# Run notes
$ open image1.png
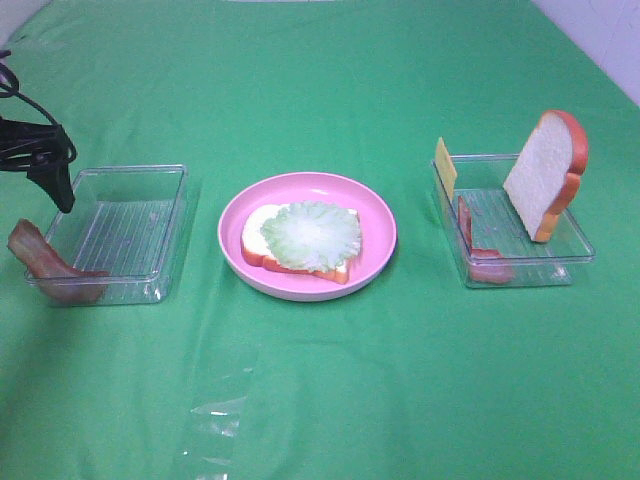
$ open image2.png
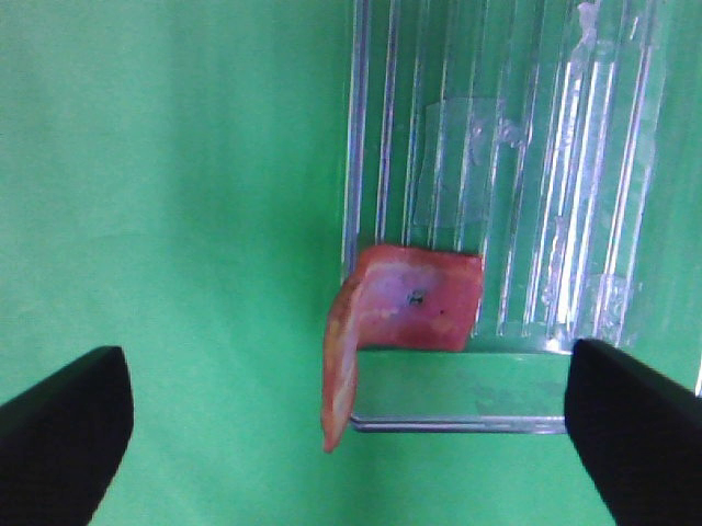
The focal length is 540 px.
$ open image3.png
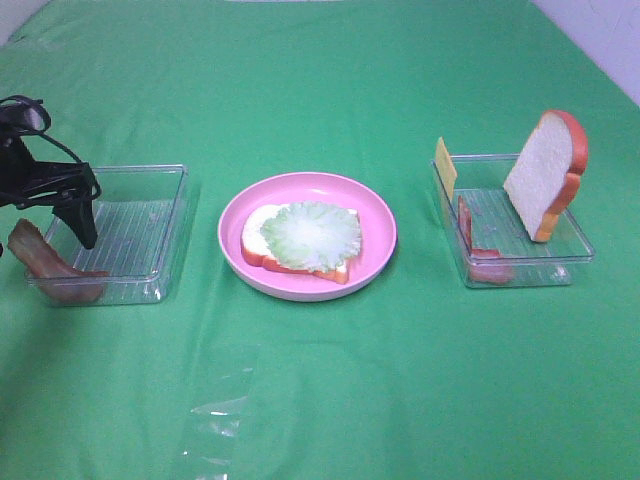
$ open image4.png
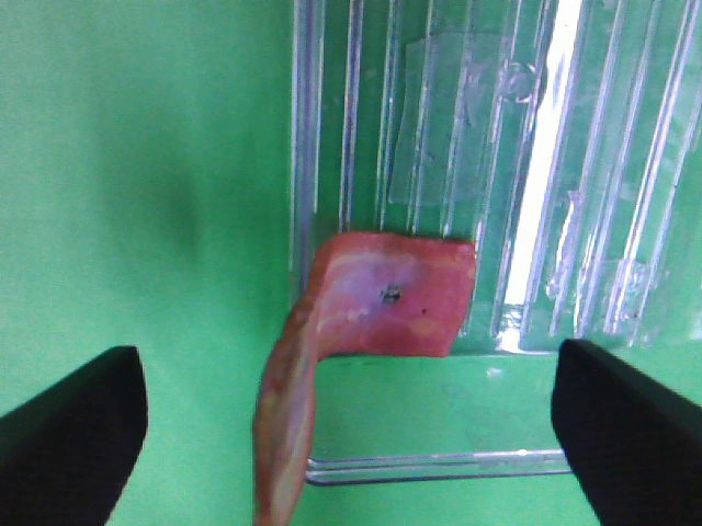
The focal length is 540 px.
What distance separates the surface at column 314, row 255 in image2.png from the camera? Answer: Roughly 8.7 inches from the viewpoint.
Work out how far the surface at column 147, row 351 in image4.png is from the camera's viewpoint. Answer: Somewhere near 7.0 inches.
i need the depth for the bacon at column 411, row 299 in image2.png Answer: The bacon at column 411, row 299 in image2.png sits about 8.9 inches away.
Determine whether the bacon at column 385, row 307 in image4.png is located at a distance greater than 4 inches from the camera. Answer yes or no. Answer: Yes
